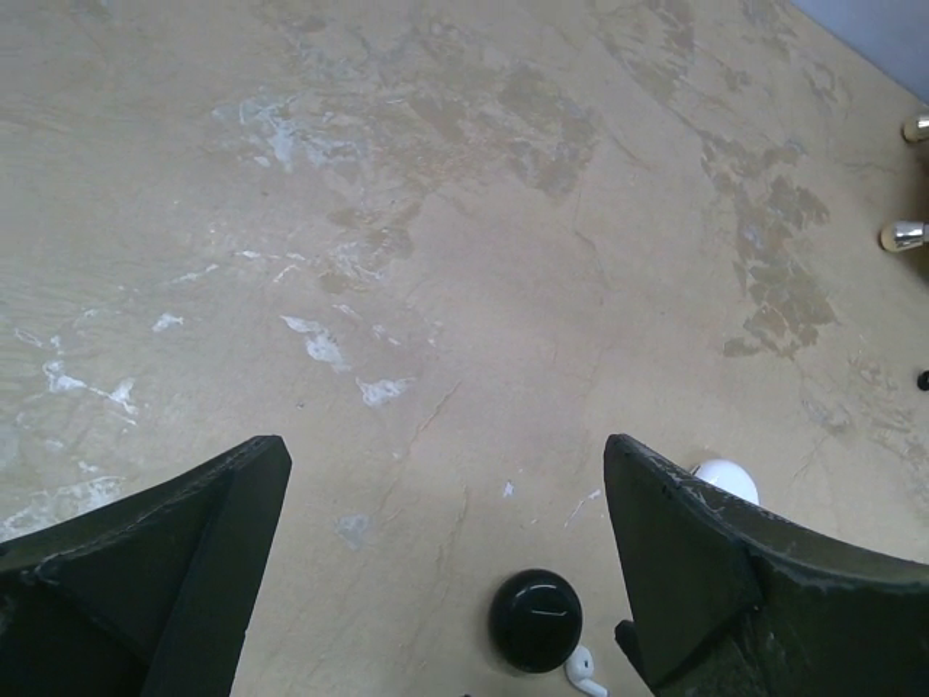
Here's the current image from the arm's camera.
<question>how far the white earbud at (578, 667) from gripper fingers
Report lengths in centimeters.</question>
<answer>about 20.8 centimeters</answer>
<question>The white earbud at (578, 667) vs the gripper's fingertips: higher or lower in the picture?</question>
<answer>lower</answer>
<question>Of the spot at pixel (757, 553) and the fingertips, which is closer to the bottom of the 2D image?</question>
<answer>the spot at pixel (757, 553)</answer>
